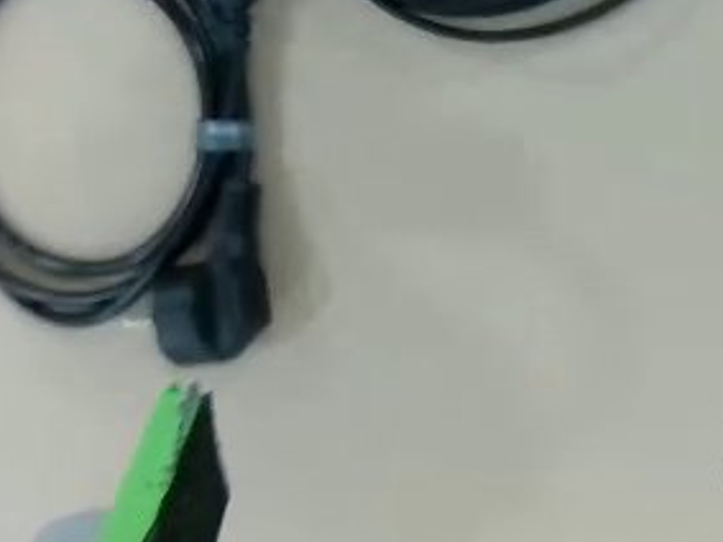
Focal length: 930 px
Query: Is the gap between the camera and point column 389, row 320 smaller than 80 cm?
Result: yes
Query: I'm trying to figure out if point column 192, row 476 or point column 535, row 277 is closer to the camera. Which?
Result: point column 192, row 476
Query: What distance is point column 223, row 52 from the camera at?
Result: roughly 31.9 cm
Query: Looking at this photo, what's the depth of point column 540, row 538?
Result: roughly 33.1 cm
